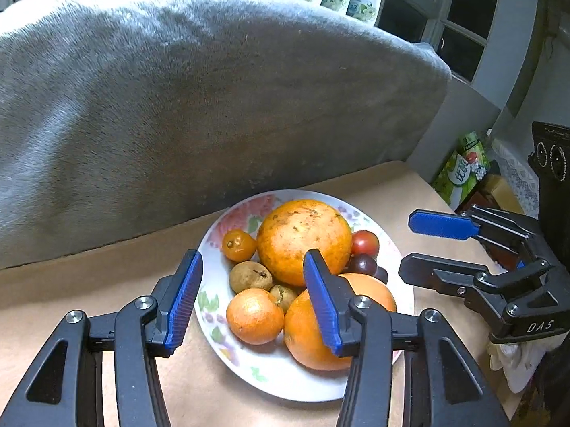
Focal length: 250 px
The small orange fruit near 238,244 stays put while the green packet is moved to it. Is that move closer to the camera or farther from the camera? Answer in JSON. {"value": "closer"}
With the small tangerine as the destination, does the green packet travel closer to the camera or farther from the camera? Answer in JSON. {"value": "closer"}
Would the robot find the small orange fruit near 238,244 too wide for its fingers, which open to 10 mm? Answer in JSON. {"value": true}
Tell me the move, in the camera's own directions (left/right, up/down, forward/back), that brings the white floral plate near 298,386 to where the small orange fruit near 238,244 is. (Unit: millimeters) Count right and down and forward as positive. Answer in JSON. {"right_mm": -38, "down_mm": -83, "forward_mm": 57}
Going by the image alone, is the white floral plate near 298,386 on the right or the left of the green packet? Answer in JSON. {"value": "left"}
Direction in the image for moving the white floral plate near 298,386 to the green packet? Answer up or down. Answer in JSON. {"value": "up"}
